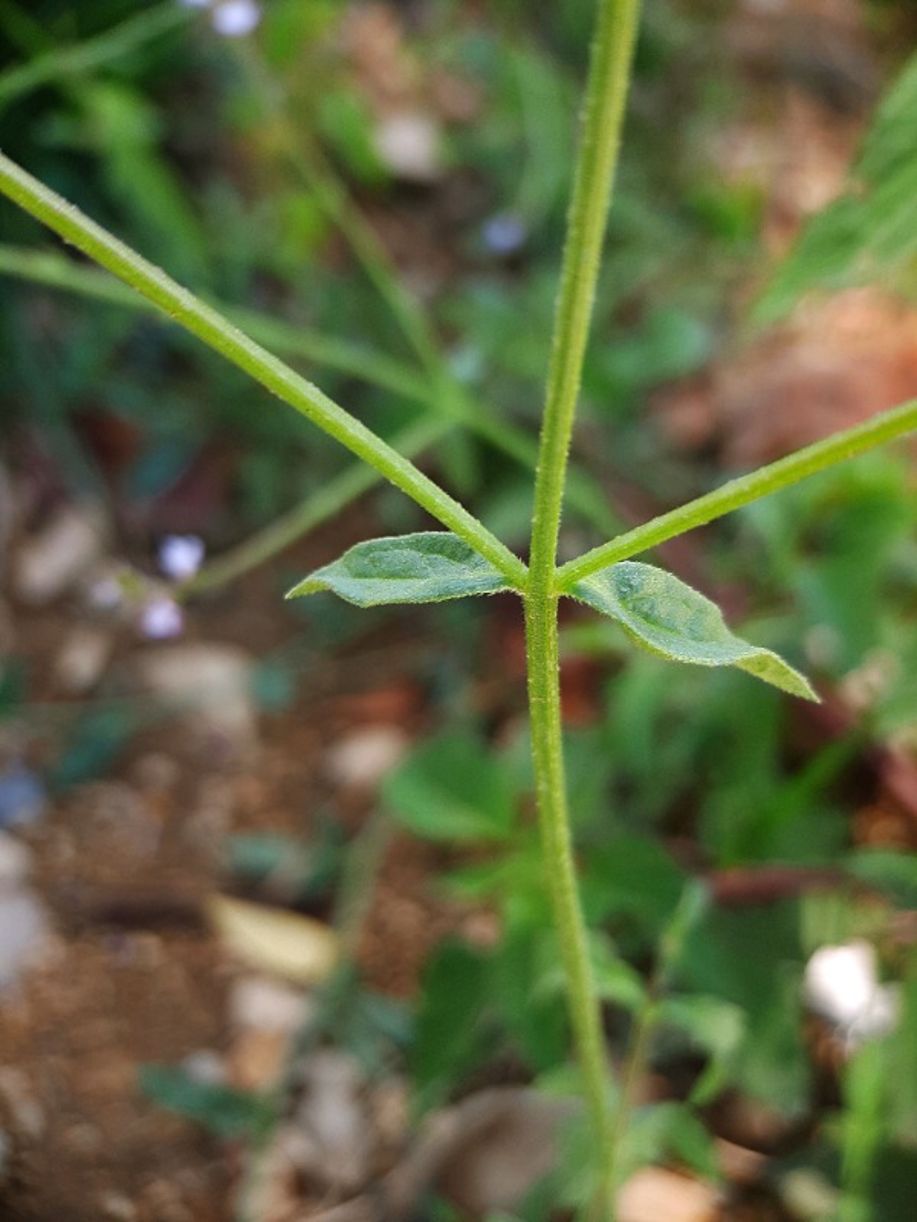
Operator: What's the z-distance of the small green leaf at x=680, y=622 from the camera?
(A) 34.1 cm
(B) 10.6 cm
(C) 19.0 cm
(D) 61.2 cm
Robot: (C)
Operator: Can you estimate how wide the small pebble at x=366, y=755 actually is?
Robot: 1.2 cm
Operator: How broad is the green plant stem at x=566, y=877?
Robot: 0.3 cm
